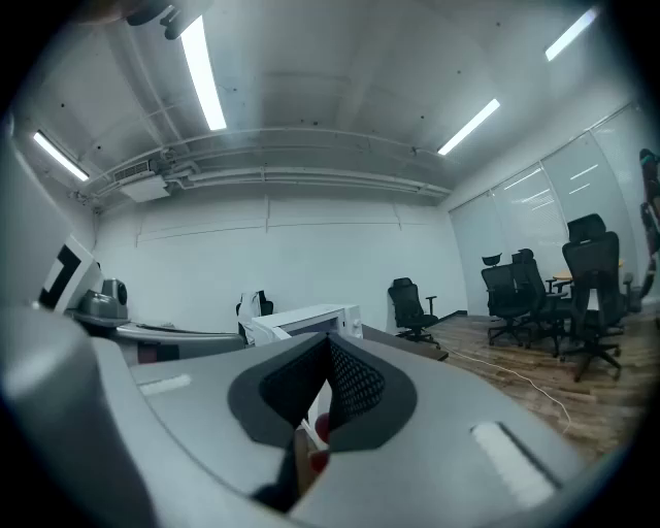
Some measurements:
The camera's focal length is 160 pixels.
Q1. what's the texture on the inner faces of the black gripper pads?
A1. a grid of small raised or recessed cells

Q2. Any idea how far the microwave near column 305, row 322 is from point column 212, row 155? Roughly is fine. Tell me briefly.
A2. I'd say 2.8 m.

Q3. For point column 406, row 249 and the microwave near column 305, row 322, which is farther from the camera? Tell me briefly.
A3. That would be point column 406, row 249.

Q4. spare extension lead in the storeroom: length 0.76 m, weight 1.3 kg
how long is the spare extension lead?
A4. 0.76 m

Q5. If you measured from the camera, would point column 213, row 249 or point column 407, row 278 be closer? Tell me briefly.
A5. point column 213, row 249

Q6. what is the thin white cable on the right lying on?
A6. the floor

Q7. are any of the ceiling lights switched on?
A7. Yes, the long ceiling lights are lit.

